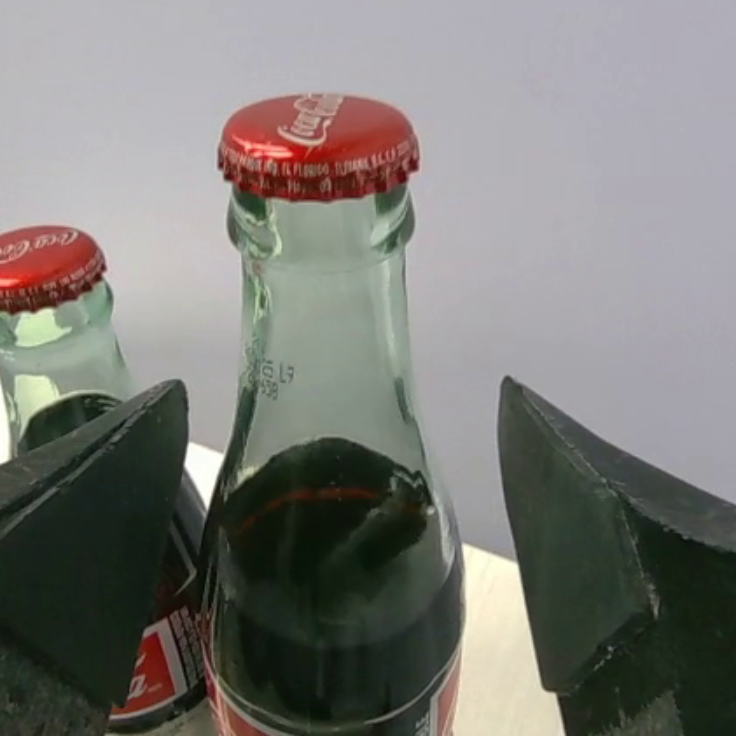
### In terms of width, is the red cap at (324, 149) larger than 1 cm?
yes

### vertically in the picture, does the Coca-Cola bottle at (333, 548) go down or up to reach the red cap at (324, 149)?
up

